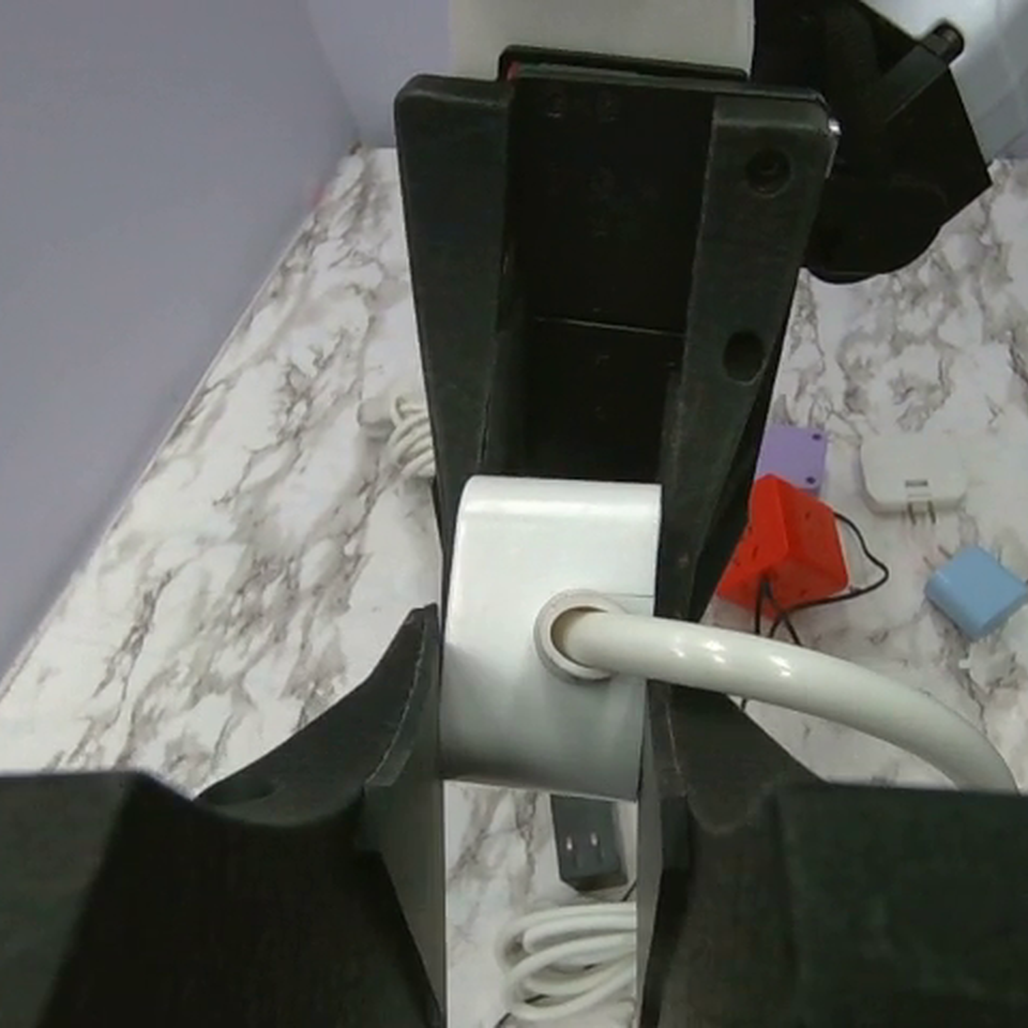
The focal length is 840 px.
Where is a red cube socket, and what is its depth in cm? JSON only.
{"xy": [791, 540], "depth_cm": 46.8}
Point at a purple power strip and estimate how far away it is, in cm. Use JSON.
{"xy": [791, 450], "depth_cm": 56.3}
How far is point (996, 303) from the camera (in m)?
0.646
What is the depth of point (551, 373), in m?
0.194
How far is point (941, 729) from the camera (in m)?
0.103
